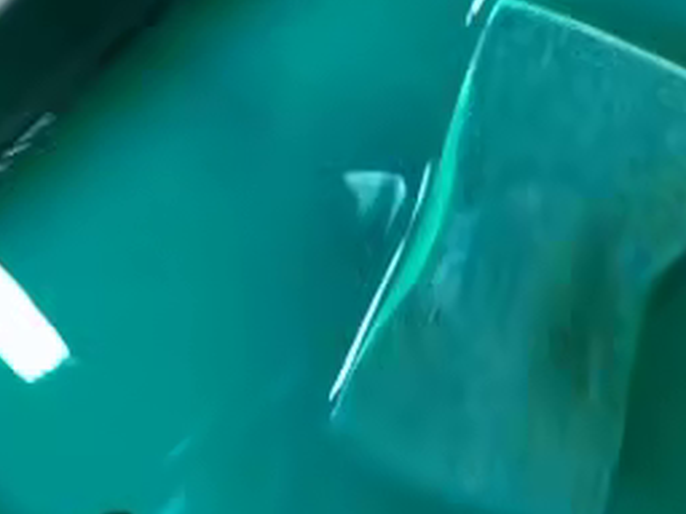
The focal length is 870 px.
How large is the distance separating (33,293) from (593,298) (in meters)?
0.122

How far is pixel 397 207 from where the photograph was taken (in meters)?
0.184

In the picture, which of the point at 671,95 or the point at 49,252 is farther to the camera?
the point at 49,252

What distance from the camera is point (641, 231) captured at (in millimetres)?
153

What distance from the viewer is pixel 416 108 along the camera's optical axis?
0.179 m

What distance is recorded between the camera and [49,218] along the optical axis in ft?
0.646

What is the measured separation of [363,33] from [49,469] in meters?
0.123

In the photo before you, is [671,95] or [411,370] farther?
[411,370]

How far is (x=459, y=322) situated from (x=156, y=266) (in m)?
0.071

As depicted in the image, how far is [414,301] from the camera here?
16.7 centimetres

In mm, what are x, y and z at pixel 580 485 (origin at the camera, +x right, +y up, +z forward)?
(45, -44, 162)

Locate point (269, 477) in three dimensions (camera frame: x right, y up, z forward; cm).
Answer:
(-1.6, -5.0, 20.1)

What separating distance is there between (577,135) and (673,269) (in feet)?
0.146

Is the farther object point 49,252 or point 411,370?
point 49,252

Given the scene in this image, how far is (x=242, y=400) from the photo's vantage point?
0.198 meters

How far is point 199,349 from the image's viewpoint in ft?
0.647

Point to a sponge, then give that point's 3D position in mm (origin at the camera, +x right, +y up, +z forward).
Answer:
(553, 279), at (39, -4, 158)

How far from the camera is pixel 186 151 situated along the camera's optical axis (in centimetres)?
18.9
